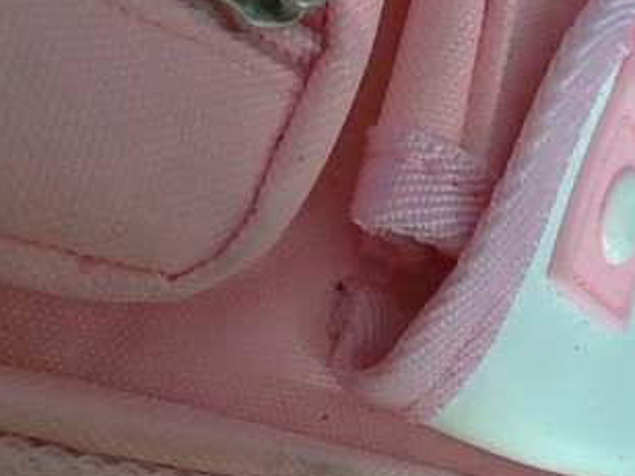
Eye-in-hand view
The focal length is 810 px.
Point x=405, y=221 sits 100 mm from the camera.
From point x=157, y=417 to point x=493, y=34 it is 64 mm.
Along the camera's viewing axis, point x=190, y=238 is 95 mm out.
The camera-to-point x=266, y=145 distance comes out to 97 mm.
